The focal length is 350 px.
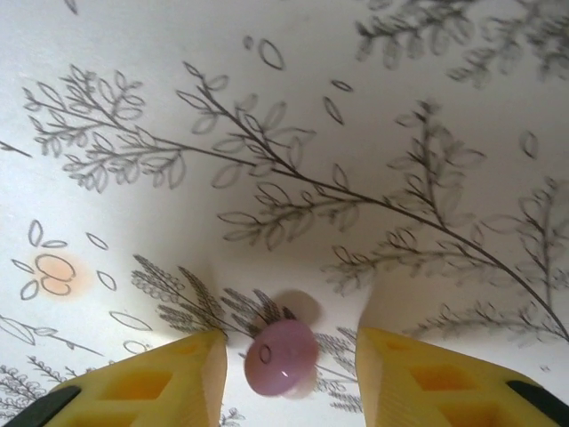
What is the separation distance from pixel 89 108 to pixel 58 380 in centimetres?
9.2

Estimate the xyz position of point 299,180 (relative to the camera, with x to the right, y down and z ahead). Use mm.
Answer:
(2, -7, 69)

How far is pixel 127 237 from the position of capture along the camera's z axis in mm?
77

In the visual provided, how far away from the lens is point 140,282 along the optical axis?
0.085 meters

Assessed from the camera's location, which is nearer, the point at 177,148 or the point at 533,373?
the point at 177,148

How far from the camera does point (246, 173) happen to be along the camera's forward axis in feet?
0.224

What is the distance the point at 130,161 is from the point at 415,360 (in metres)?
0.070

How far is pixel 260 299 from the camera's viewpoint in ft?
0.286

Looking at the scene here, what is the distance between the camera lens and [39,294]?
8.7cm

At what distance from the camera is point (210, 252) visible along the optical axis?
79 mm

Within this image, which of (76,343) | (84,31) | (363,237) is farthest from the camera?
(76,343)

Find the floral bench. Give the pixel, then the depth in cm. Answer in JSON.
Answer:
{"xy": [266, 134], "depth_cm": 6.4}

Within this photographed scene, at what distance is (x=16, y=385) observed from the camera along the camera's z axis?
110mm

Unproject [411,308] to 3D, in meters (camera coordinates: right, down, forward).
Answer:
(0.032, 0.024, 0.088)

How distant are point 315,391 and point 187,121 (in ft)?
0.300

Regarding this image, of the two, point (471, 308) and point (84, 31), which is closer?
point (84, 31)

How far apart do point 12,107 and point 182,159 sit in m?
0.031

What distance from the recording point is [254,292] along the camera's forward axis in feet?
0.282
